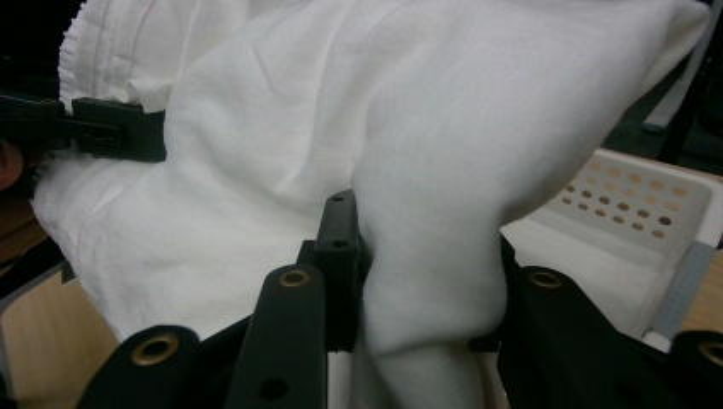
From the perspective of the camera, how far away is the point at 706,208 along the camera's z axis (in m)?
0.252

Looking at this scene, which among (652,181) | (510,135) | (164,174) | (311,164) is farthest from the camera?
(652,181)

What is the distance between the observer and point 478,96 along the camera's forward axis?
0.213 feet

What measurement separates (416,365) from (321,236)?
33mm

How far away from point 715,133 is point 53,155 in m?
0.996

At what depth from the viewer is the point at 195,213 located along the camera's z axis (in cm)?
12.9

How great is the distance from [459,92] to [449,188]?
1.8 cm

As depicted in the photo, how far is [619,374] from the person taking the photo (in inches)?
1.98

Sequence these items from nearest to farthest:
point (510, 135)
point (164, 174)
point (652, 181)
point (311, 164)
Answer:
point (510, 135), point (311, 164), point (164, 174), point (652, 181)

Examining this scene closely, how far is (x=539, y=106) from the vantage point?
60 millimetres

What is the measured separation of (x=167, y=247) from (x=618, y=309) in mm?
325

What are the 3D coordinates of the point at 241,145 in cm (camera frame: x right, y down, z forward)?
(-4.0, -1.9, 12.3)

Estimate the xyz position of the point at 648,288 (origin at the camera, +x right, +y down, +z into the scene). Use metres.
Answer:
(0.234, 0.069, 0.299)

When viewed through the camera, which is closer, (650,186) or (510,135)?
(510,135)

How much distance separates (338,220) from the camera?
0.085 metres

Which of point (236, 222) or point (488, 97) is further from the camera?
point (236, 222)

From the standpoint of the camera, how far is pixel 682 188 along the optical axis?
0.912ft

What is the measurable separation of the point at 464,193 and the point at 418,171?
10mm

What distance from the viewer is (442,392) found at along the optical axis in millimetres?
74

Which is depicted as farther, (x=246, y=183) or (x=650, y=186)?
(x=650, y=186)

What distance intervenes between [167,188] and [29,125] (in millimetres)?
66

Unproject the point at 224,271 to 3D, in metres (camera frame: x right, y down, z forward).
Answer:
(-0.041, 0.020, 0.110)

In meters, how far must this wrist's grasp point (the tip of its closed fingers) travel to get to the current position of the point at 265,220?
0.041

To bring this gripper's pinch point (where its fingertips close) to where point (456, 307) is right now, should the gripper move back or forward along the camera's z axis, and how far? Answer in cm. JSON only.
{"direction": "back", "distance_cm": 4.3}

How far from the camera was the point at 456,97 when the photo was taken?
68 millimetres

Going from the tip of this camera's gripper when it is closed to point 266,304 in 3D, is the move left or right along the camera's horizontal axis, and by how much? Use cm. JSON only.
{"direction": "left", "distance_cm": 2.5}

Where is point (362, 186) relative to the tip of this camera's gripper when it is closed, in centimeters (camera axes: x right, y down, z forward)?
(-0.8, -1.0, -2.9)
